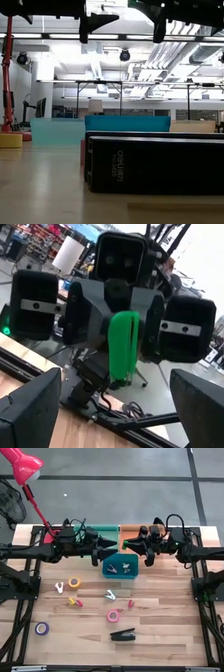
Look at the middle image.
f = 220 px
What's the approach-axis offset to the staple remover at pixel 124,348 from the fingertips? -> Roughly 1.9 cm
Give the two-axis move, ignoring depth, that centers the gripper on the staple remover at pixel 124,348. -> 0.6 cm right, 1.0 cm up
